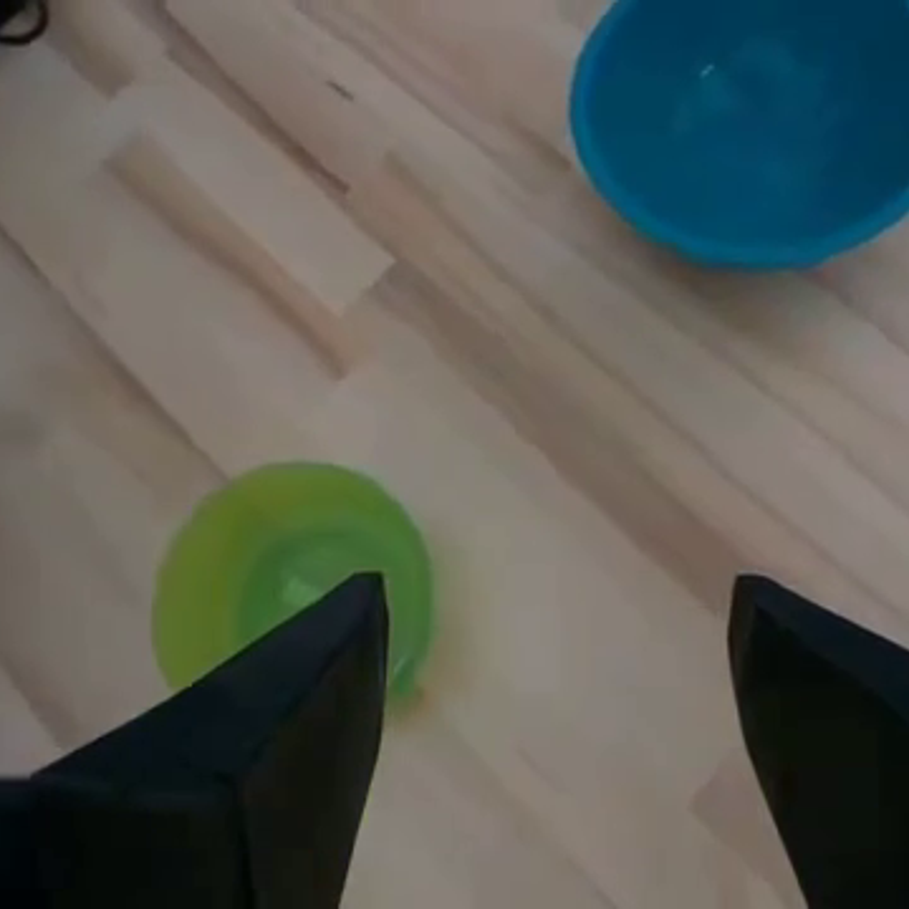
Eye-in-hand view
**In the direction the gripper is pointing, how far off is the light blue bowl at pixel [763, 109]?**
About 32.4 cm.

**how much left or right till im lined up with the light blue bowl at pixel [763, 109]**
12.3 cm to the right.

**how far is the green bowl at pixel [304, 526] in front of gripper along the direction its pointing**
About 25.2 cm.

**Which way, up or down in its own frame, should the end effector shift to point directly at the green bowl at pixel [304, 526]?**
Down.

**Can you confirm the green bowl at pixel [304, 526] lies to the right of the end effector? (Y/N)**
N.

